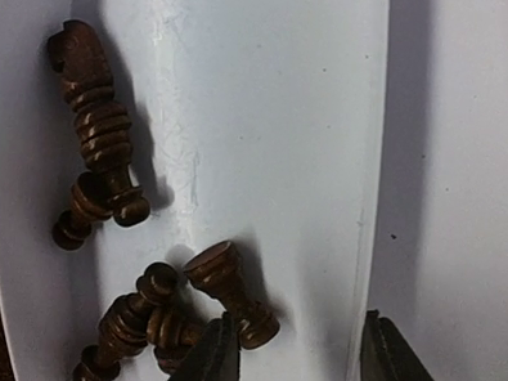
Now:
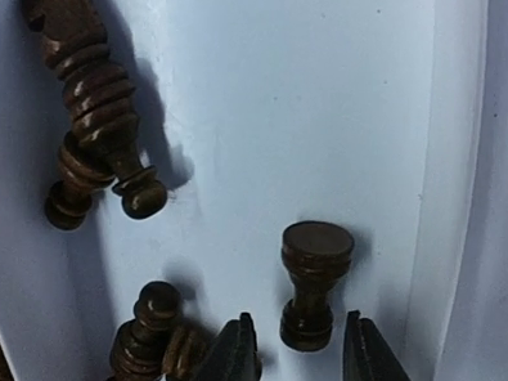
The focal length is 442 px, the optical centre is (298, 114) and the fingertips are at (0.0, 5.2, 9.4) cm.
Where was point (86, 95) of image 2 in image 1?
[92, 125]
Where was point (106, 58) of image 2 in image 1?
[110, 98]
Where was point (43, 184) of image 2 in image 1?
[53, 208]
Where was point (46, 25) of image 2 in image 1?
[65, 68]
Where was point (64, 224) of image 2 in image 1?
[68, 245]
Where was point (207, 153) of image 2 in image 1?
[186, 180]
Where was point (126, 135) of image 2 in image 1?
[121, 159]
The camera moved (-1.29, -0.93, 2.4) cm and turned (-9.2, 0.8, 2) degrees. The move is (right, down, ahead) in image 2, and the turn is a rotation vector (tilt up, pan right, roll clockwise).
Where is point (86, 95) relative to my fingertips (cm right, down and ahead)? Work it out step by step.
Same point in image 1: (92, 125)
Lens distortion: significant, but it mostly cancels in the depth
With the camera's turn undone = (92, 125) rotated by (9.2, -0.8, -2) degrees = (82, 61)
Shift in y = 61 - 95 = -34 px
Pixels from centre = 61 - 114 = -53 px
Depth = (focal length * move down - pixels from centre * move ahead) / shift = (442 * (-0.93) - (-53) * 2.4) / (-34) = (-411.06 - (-127.2)) / (-34) = -283.86 / (-34) = 8.3 cm
Right of the camera ≈ -4.3 cm
Down from the camera ≈ -0.4 cm
Offset = (right, down, depth) - fingertips = (-4.3, -0.4, 8.3) - (0.0, 5.2, 9.4) = (-4.3, -5.6, -1.1) cm
Would the fingertips close on that exact spot? no
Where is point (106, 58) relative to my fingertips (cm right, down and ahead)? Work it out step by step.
Same point in image 1: (110, 98)
Lens distortion: too large to triangulate
Depth ≈ 9.5 cm
Right of the camera ≈ -4.4 cm
Down from the camera ≈ -1.3 cm
Offset = (right, down, depth) - fingertips = (-4.4, -1.3, 9.5) - (0.0, 5.2, 9.4) = (-4.4, -6.5, 0.1) cm
Would the fingertips close on that exact spot? no
